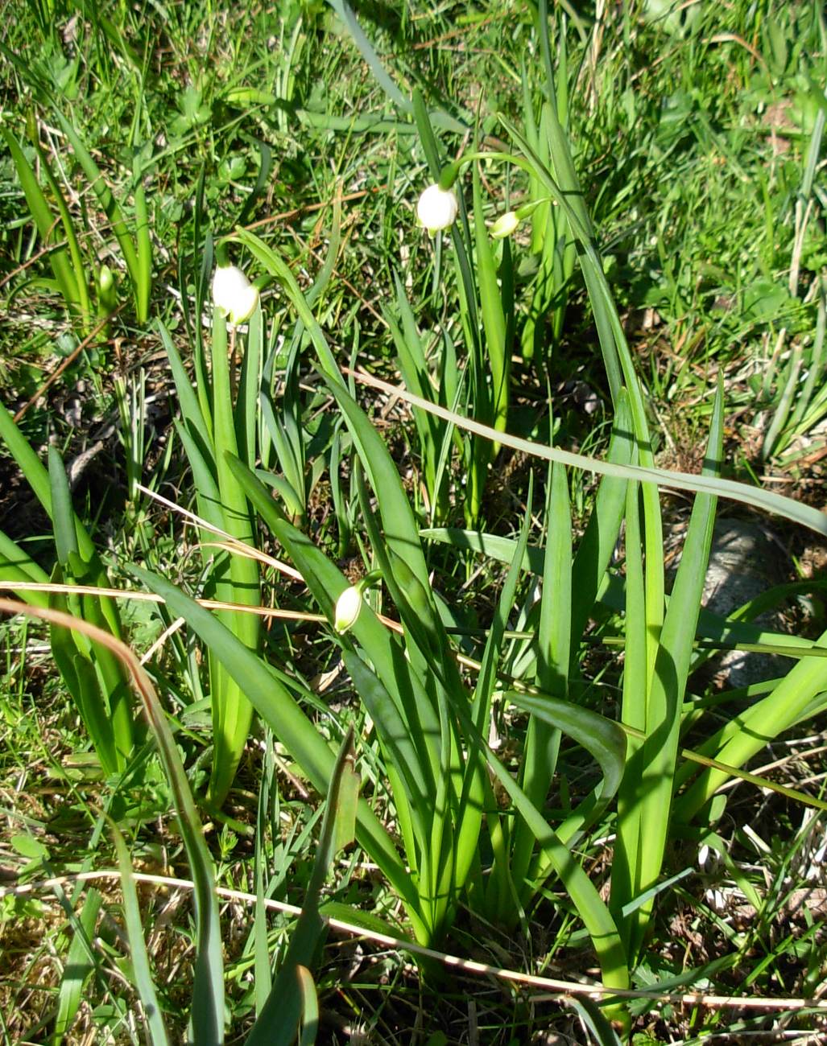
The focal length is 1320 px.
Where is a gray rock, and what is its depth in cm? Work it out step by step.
Pixel: (739, 586)
Edge pixels: (742, 521), (746, 684)
Size in pixels = √((746 - 742)² + (684 - 521)²) = 163 px
Real size ≈ 10.5 cm
Depth = focal length × real size / size in pixels = 1320 × 10.5 / 163 = 85.0 cm
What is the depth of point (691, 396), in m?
0.967
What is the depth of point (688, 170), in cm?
107.1
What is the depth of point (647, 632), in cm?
63.2
